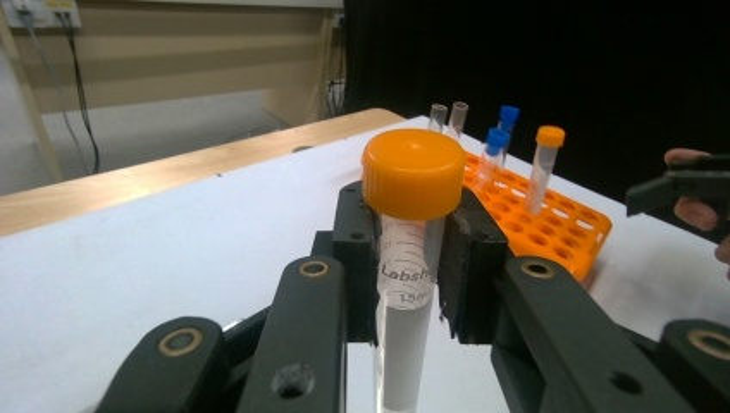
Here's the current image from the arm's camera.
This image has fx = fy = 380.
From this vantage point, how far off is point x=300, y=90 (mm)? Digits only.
1930
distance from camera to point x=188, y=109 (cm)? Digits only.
210.1
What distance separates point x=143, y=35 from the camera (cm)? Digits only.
129.8
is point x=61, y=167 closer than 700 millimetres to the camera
No
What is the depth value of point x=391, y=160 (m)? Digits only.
0.077
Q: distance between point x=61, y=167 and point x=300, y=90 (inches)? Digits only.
42.1
